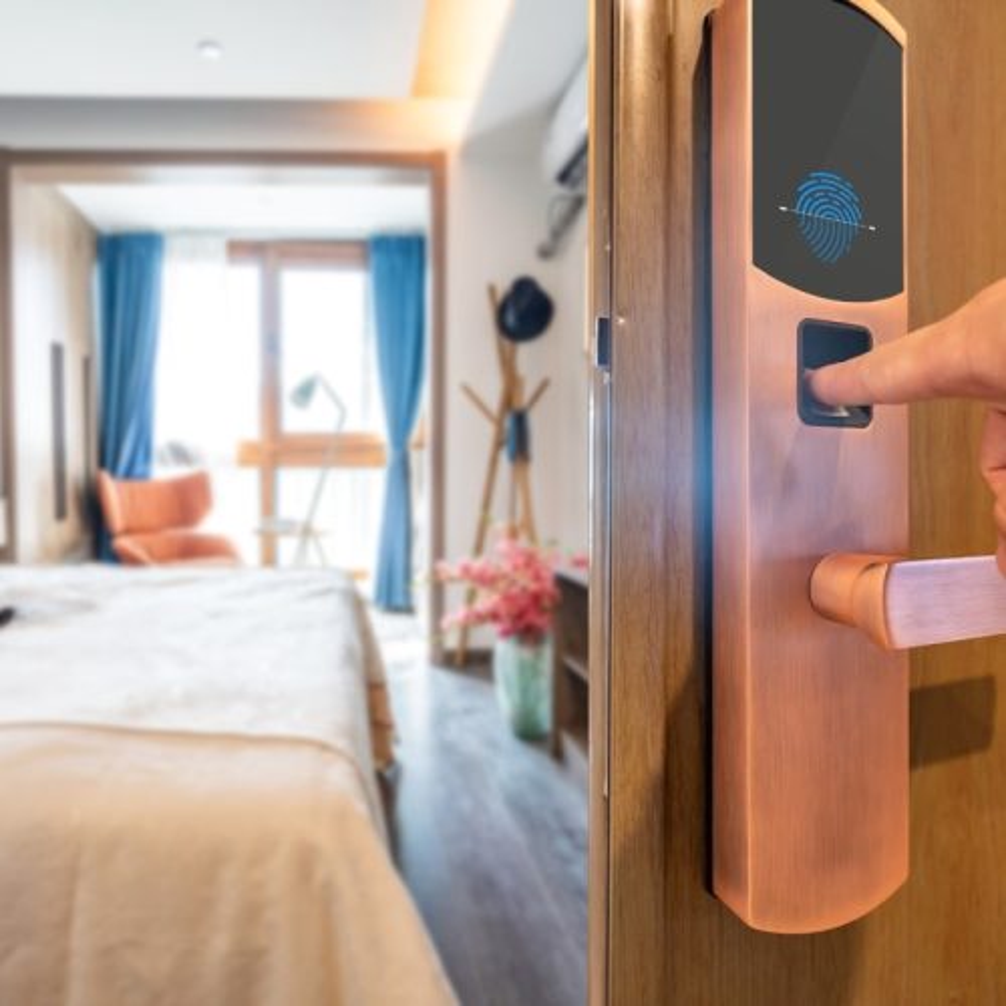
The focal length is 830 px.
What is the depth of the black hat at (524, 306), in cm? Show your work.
Endpoints: (524, 275), (524, 343)
Actual size: about 32.7 cm
Size in pixels = 343 - 275 = 68 px
Depth = focal length * actual size / size in pixels = 830 * 32.7 / 68 = 399.1 cm
